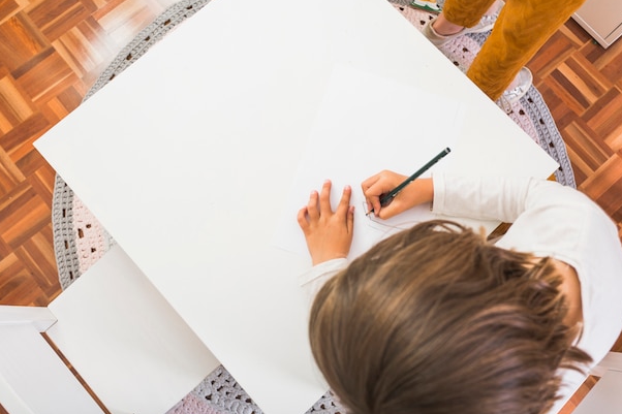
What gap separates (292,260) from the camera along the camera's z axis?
0.76 metres

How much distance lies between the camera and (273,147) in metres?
0.79

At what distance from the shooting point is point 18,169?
135 cm

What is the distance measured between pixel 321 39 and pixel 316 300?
1.41ft

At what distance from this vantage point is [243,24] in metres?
0.82

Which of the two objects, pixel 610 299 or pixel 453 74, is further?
pixel 453 74

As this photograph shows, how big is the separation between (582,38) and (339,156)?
1029 mm

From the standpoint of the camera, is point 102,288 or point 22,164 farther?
point 22,164

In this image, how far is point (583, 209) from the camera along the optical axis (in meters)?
0.68

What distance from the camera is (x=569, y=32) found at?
4.68ft

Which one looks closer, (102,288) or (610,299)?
(610,299)

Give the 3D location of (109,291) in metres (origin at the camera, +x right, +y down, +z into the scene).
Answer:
(-0.35, 0.15, 0.90)

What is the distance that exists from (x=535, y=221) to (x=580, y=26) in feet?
3.23

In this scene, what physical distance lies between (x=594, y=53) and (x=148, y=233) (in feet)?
4.25

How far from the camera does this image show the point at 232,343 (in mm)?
743

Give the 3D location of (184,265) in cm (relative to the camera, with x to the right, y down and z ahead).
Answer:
(-19, 9, 76)

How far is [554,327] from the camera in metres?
0.57

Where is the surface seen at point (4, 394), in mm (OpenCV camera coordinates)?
(-405, 248, 674)

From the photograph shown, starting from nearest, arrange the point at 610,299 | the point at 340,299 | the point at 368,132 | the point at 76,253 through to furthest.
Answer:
the point at 340,299 → the point at 610,299 → the point at 368,132 → the point at 76,253

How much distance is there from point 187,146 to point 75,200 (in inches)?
26.6

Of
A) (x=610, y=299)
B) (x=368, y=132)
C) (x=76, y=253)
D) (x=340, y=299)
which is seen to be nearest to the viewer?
(x=340, y=299)

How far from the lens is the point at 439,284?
52cm

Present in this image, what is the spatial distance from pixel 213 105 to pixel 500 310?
0.51 meters
